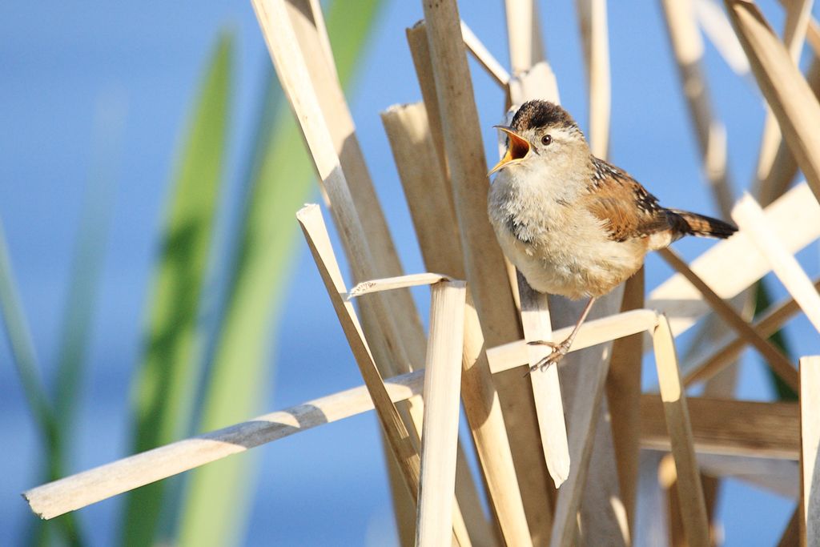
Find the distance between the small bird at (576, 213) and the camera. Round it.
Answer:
46 cm.
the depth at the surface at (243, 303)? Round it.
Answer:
43 cm.
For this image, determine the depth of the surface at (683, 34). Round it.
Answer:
56 cm.
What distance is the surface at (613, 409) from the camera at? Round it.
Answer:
45 cm.
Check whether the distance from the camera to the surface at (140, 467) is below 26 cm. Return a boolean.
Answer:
False
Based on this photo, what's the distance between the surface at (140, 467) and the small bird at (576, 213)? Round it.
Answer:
19 cm.
